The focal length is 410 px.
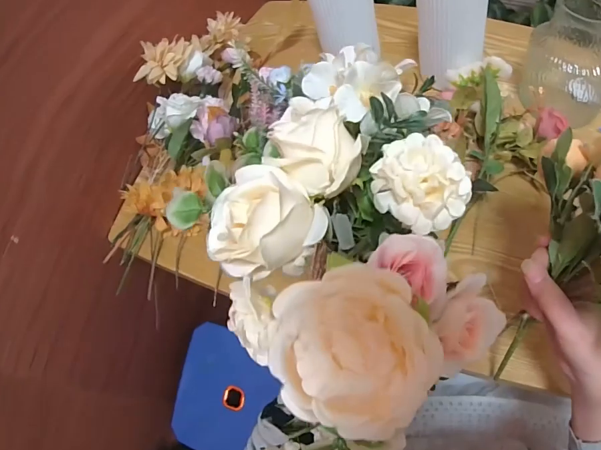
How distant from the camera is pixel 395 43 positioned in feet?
2.162

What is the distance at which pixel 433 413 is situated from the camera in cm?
57.3

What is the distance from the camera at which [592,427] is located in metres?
0.251

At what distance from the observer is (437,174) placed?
0.158 meters

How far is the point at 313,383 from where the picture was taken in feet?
0.435

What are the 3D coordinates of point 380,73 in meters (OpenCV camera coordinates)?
(0.037, -0.077, 0.196)

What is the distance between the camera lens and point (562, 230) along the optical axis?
261 millimetres

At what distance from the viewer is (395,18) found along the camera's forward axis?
703mm

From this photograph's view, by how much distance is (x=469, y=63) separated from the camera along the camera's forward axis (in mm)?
506

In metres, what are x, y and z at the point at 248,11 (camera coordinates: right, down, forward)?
(-0.144, -0.452, 0.805)

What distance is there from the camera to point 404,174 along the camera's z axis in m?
0.161
